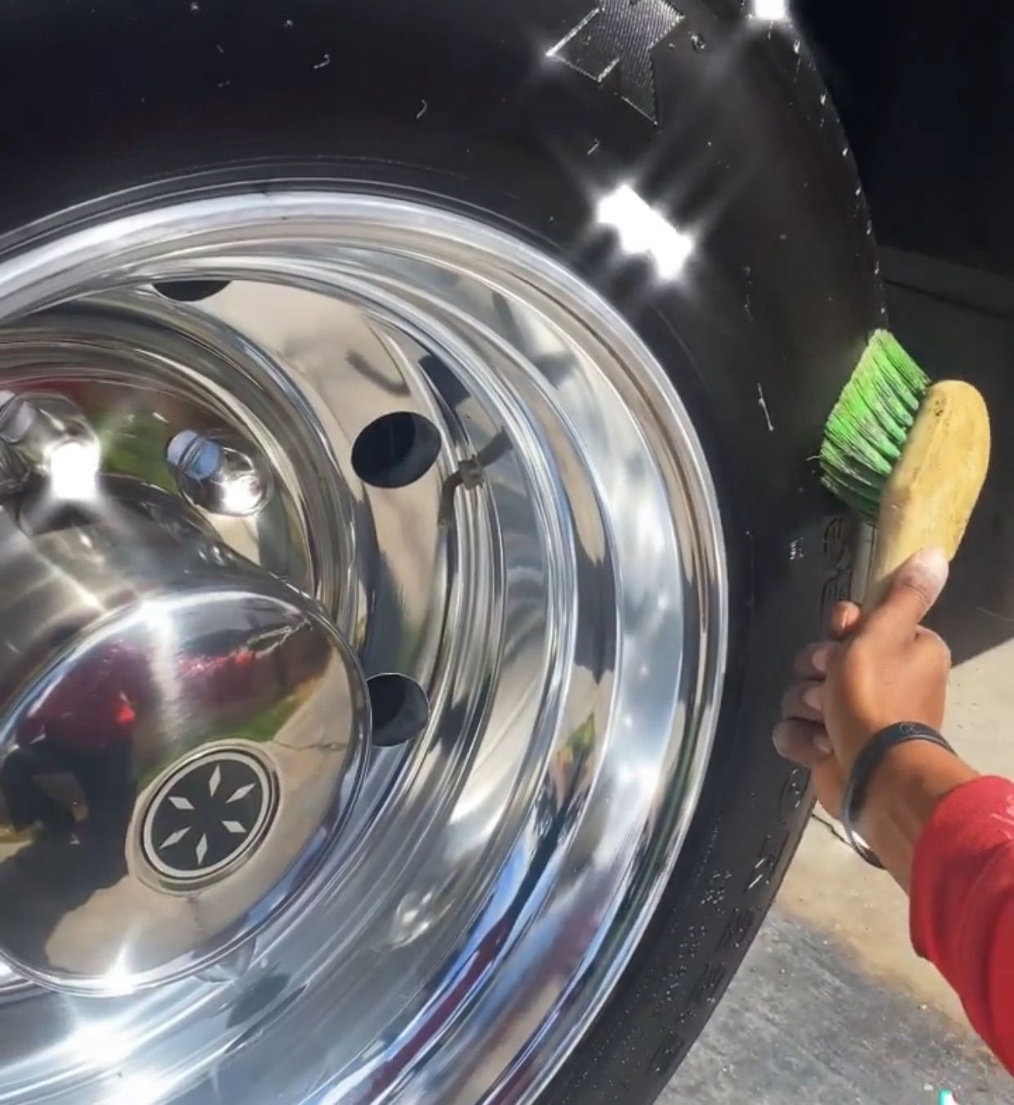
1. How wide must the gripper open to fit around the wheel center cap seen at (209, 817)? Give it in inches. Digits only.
3.0
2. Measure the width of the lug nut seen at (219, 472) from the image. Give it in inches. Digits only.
1.6
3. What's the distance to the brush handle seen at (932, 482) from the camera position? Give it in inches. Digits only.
43.1
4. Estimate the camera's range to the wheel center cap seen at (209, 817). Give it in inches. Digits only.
40.6
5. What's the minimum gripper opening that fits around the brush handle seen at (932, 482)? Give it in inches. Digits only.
1.8
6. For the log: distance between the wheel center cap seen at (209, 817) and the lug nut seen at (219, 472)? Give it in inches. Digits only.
7.3
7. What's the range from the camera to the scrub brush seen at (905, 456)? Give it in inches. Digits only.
43.4
